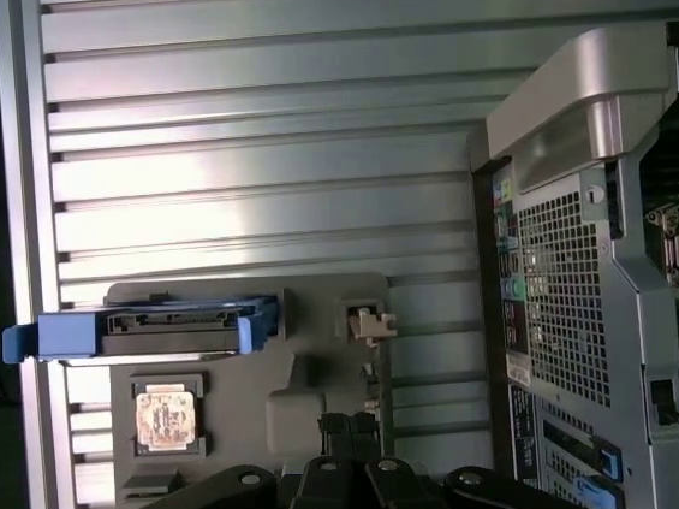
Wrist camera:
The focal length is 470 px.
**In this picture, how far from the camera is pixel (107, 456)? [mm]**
Approximately 357 millimetres.

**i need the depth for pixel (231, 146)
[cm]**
Approximately 37.5 centimetres.

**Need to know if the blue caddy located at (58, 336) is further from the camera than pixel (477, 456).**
No.

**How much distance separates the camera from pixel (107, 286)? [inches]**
14.3 inches, roughly.

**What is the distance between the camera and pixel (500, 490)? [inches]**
I'd estimate 3.7 inches.

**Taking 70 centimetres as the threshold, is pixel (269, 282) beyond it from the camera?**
No.

